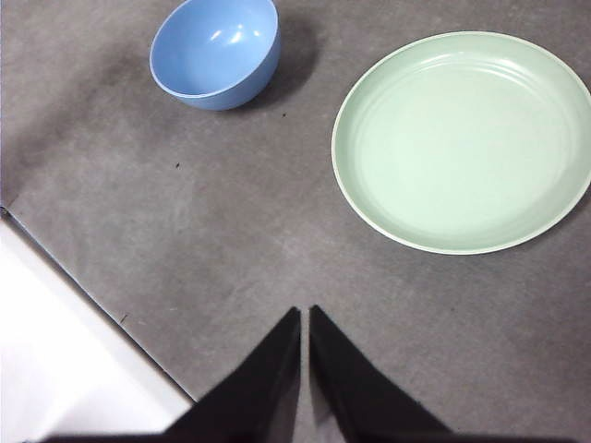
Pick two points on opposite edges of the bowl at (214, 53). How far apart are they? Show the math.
Physical span ≈ 13.1 cm
Edge pixels: (150, 55), (278, 55)
Span in the image = 278 - 150 = 128 px
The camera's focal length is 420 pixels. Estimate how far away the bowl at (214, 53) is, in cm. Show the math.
Distance from the camera = focal length × physical span / span in the image = 420 × 13.1 / 128 = 43.0 cm
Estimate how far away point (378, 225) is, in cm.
32.7
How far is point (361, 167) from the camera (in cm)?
36.5
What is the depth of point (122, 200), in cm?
43.5
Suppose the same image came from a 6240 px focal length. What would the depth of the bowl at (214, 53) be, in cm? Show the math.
Distance from the camera = focal length × physical span / span in the image = 6240 × 13.1 / 128 = 638.6 cm
